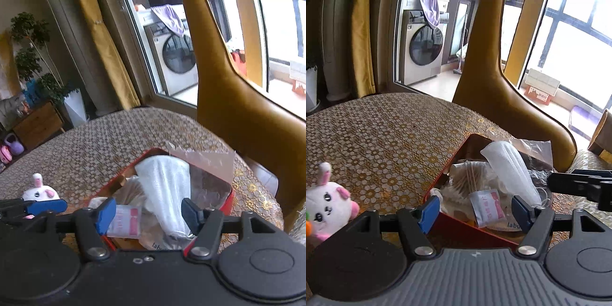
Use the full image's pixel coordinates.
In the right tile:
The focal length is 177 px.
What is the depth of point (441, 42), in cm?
167.7
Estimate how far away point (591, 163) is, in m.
0.56
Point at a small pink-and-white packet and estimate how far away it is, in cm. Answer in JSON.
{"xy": [488, 208], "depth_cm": 23.0}
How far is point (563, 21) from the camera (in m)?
1.50
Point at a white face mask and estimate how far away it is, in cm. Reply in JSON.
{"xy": [512, 169], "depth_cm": 26.5}
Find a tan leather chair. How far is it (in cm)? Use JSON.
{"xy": [501, 98], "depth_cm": 70.3}
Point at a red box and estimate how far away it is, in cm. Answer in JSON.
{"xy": [453, 231], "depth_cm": 23.6}
